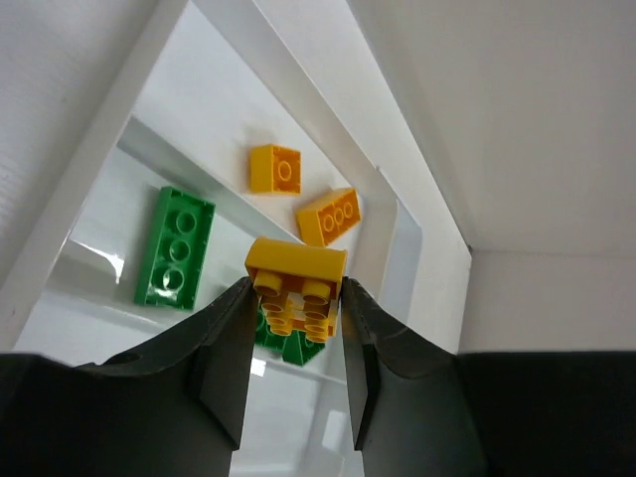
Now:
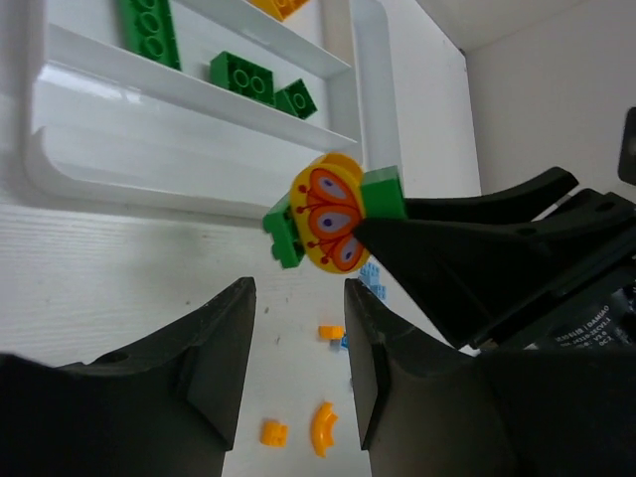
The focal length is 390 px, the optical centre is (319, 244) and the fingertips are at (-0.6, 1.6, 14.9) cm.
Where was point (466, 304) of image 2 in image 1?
out of view
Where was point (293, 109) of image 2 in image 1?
[300, 352]
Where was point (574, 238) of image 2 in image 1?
out of view
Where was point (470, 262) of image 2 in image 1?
out of view
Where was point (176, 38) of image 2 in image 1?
[201, 268]
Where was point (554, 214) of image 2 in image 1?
out of view
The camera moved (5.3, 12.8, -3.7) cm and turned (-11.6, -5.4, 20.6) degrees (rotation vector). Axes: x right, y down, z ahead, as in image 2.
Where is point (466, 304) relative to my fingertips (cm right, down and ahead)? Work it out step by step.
Same point in image 1: out of view, so can't triangulate
Estimated depth ≈ 19.9 cm
Right of the camera = (x − centre x) × depth / focal length = (466 − 319) × 19.9 / 390 = 7.5 cm
Down from the camera = (y − centre y) × depth / focal length = (304 − 244) × 19.9 / 390 = 3.1 cm
Offset = (right, down, depth) − fingertips = (7.5, 3.1, 19.9) − (-0.6, 1.6, 14.9) = (8.1, 1.5, 5.0) cm
Between the fingers? no
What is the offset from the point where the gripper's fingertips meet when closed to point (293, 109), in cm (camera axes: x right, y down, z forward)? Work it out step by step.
Same point in image 1: (300, 352)
Lens distortion: small
Corrected for the turn = (300, 352) rotated by (11.6, 5.4, -20.6) degrees = (360, 266)
Shift in y = 266 − 109 = 157 px
Pixels from centre = 266 − 244 = 22 px
Depth = (focal length × move down − pixels from centre × move ahead) / shift = (390 × 12.8 − 22 × (-3.7)) / 157 = (4992 − (-81.4)) / 157 = 5073.4 / 157 = 32.3 cm
Right of the camera = (x − centre x) × depth / focal length = (293 − 319) × 32.3 / 390 = -2.2 cm
Down from the camera = (y − centre y) × depth / focal length = (109 − 244) × 32.3 / 390 = -11.2 cm
Offset = (right, down, depth) − fingertips = (-2.2, -11.2, 32.3) − (-0.6, 1.6, 14.9) = (-1.6, -12.8, 17.4) cm
Between the fingers? no
